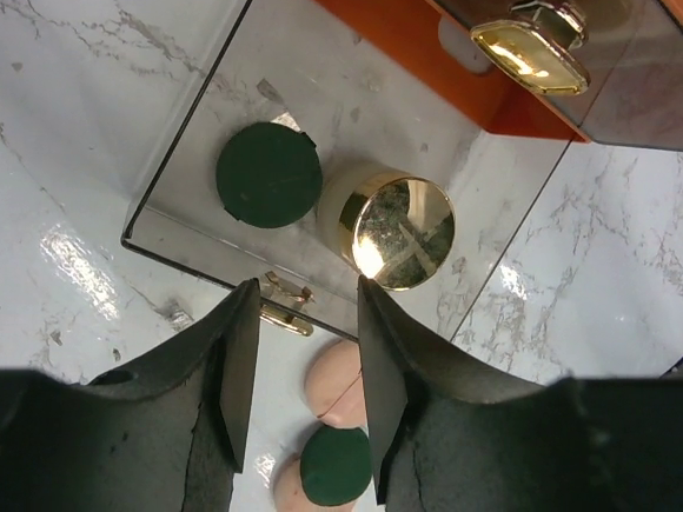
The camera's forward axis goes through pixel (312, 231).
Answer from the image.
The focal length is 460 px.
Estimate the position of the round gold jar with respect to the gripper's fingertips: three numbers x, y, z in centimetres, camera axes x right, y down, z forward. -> (3.5, -2.5, 6.2)
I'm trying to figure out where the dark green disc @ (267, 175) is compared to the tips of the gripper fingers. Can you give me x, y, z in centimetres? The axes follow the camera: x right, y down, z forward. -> (-2.0, -4.6, 7.7)
